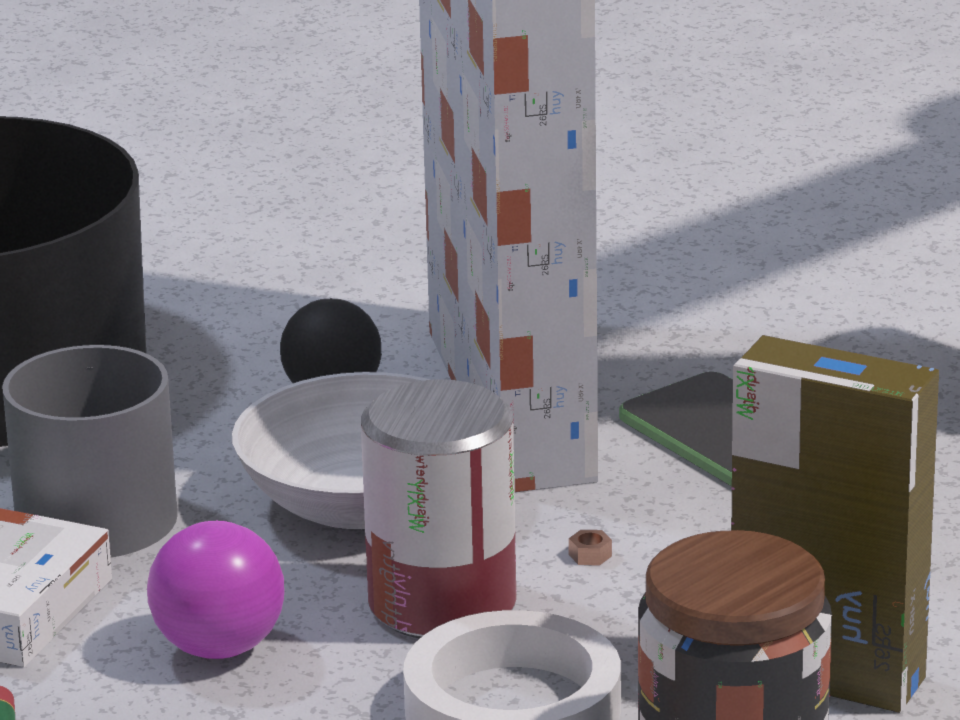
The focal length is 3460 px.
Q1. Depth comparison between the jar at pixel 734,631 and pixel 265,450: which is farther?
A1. Pixel 265,450.

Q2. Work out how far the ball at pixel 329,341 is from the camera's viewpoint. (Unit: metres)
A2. 1.89 metres.

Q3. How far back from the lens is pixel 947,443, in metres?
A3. 1.87 metres.

